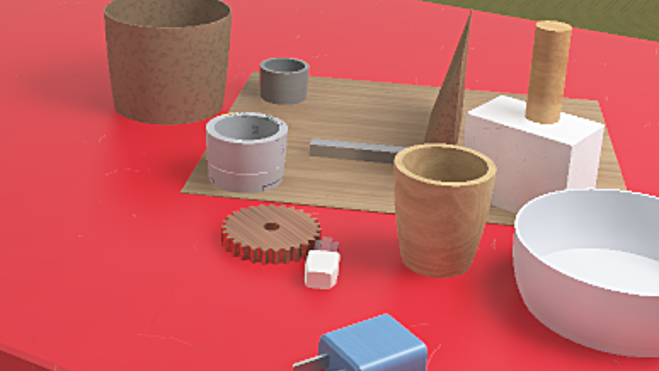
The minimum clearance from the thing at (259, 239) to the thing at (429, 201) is 1.6 inches.
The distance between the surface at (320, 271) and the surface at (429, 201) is 2.4 inches.
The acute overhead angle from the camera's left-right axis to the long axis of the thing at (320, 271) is 83°.
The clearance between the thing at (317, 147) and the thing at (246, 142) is 1.1 inches.
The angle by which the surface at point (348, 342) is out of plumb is 89°.
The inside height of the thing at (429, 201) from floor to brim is 2.0 inches.
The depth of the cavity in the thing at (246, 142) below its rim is 0.9 inches.
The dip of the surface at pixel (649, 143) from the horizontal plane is 0°.
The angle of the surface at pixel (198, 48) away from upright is 3°.
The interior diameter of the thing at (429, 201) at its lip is 1.7 inches.
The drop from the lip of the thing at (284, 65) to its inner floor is 0.8 inches.
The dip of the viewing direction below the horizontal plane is 26°.
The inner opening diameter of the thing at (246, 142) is 1.5 inches.
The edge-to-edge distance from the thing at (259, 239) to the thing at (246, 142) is 1.1 inches.
